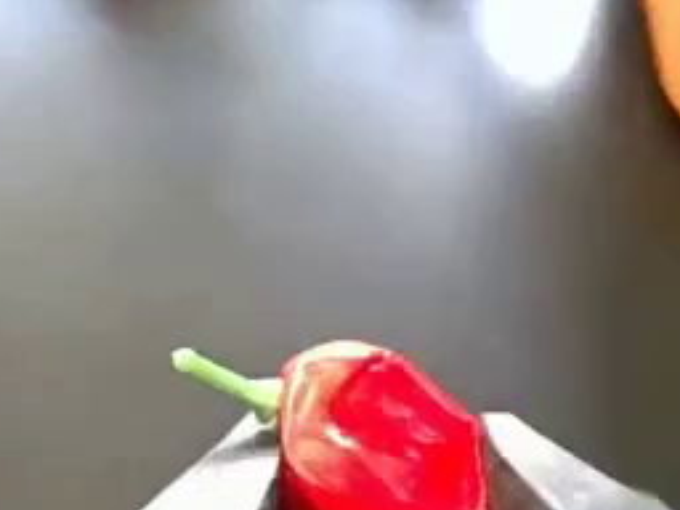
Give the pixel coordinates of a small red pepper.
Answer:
[375,471]

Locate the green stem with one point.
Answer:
(219, 375)

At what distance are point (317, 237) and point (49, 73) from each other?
12.4cm

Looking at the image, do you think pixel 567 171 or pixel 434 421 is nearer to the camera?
pixel 434 421

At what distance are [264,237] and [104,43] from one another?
114 mm

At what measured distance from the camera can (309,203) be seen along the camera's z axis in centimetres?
29.5

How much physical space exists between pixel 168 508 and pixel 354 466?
0.021 m

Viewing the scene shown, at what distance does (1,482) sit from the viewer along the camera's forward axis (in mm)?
218

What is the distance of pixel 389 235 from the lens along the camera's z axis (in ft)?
0.955

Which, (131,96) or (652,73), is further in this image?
(652,73)

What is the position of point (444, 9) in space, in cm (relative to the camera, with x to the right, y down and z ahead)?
(4.5, -10.5, 37.8)

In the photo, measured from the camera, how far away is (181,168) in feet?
0.977

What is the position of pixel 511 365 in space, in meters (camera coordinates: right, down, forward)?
(0.052, 0.034, 0.264)

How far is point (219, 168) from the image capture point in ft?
0.985

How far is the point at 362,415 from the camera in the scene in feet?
0.305

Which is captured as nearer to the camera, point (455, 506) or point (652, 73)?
point (455, 506)

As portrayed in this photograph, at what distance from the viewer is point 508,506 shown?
8.7cm

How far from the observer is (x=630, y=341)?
0.903 feet

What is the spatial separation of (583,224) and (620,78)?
3.51 inches
